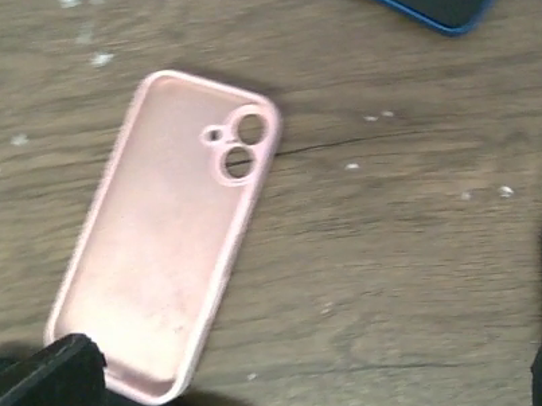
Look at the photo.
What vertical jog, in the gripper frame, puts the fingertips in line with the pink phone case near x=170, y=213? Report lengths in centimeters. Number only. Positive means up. -5.4
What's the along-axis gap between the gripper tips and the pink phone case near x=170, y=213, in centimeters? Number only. 15.5
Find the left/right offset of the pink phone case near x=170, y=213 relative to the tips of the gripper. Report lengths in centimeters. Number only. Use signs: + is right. -7.3
